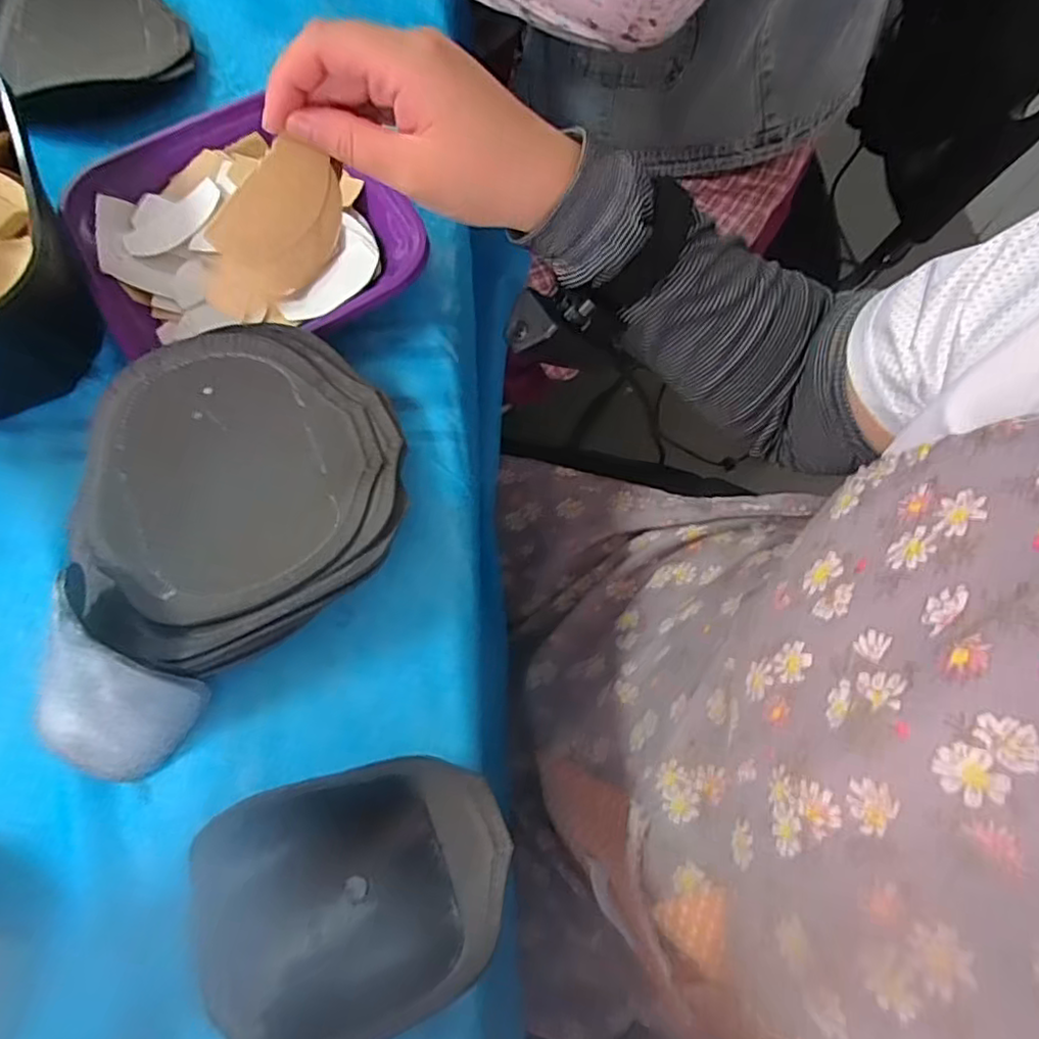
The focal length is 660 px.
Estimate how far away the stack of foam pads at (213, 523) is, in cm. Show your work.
Edges: (232, 327), (232, 663)
Real size ≈ 17.1 cm
Size in the image = 663 - 327 = 336 px
Depth = focal length * real size / size in the image = 660 * 17.1 / 336 = 33.6 cm
